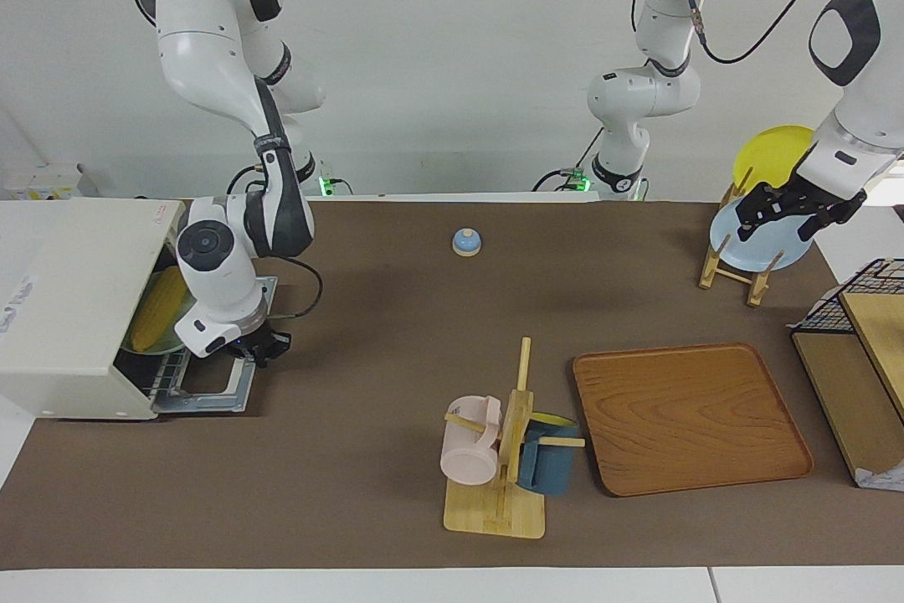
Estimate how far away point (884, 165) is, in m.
0.56
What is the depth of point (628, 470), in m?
0.87
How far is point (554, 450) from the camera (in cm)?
68.6
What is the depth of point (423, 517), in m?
0.82
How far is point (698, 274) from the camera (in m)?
1.12
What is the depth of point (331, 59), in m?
1.59
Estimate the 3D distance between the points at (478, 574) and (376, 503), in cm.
19.3
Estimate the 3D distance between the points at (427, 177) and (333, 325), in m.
1.09
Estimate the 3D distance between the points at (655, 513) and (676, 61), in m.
0.87
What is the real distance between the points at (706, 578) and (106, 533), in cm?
92.6
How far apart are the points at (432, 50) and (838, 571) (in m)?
1.57
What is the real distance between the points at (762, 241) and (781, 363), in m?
0.26
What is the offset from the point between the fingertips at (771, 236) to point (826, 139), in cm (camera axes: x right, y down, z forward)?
-5.1, -8.6, -18.3
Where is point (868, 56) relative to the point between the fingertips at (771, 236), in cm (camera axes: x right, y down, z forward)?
-4.2, -15.7, -23.0
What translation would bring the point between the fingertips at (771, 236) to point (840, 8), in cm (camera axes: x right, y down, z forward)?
-5.7, -21.7, -21.2
